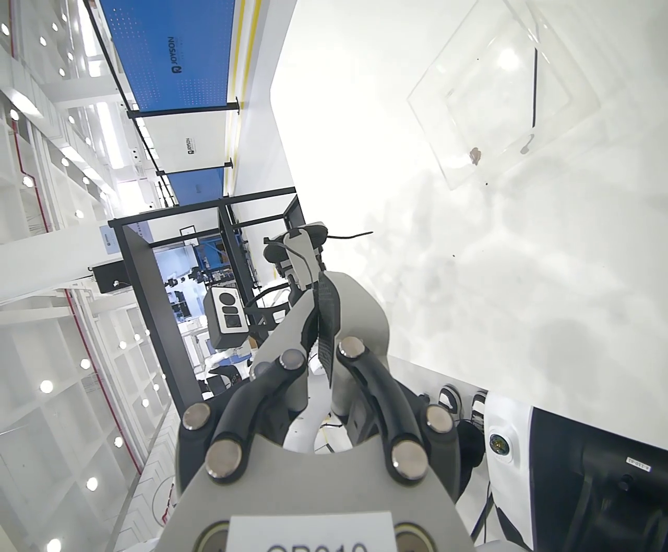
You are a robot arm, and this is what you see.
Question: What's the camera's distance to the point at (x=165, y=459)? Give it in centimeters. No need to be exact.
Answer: Around 404 centimeters.

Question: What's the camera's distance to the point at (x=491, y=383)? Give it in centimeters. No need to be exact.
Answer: Around 27 centimeters.

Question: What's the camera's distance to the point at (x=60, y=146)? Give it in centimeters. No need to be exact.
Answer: Around 337 centimeters.

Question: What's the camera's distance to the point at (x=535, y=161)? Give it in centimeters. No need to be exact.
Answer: Around 18 centimeters.

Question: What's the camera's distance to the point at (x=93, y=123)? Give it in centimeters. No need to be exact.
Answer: Around 390 centimeters.

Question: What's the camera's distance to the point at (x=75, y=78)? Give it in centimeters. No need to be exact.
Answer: Around 308 centimeters.

